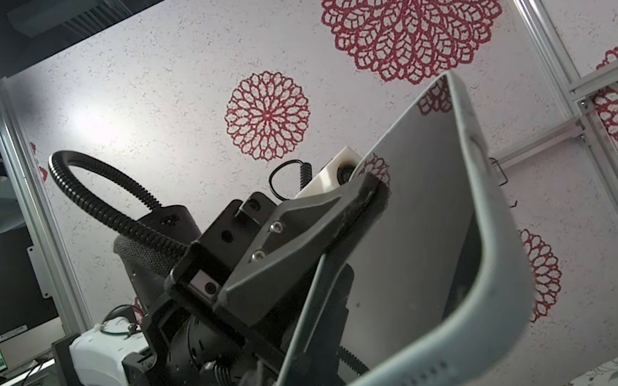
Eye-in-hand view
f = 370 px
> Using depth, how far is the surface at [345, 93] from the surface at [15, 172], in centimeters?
66.3 cm
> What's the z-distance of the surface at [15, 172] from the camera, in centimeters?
72.0 cm
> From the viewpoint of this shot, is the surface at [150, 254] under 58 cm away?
yep
